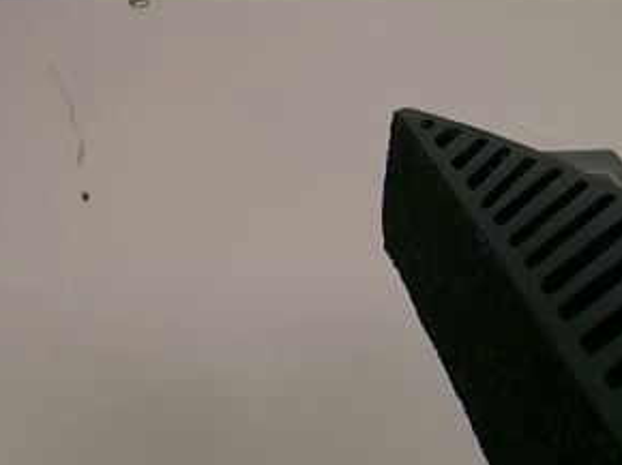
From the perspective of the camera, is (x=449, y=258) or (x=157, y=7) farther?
(x=157, y=7)

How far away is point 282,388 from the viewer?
1.116 feet

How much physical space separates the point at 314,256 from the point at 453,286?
0.935 feet

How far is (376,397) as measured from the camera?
345 millimetres

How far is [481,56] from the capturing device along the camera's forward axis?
55.3 cm

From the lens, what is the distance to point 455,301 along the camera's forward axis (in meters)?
0.112

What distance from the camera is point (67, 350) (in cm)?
33.5

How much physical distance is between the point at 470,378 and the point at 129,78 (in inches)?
16.12

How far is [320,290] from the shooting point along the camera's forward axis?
382 mm

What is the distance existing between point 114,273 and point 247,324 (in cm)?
6.4

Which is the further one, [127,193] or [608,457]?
[127,193]

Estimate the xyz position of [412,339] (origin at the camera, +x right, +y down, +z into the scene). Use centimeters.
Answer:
(4.1, 4.4, 37.0)

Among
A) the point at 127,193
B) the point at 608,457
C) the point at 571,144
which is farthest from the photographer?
the point at 571,144

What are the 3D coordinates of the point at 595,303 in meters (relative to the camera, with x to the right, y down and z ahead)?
(0.028, 0.007, 0.092)

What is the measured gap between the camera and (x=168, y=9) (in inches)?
21.72

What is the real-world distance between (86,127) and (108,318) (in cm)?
13.6

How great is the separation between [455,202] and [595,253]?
18mm

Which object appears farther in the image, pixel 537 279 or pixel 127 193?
pixel 127 193

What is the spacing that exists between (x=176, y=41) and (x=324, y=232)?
0.188 metres

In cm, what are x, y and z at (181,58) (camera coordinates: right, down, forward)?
(-8.0, -10.7, 50.7)

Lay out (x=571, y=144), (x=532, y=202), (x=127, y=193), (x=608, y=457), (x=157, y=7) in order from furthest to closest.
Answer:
(x=157, y=7), (x=571, y=144), (x=127, y=193), (x=532, y=202), (x=608, y=457)

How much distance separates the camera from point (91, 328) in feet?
1.132

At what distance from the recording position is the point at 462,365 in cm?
11.1
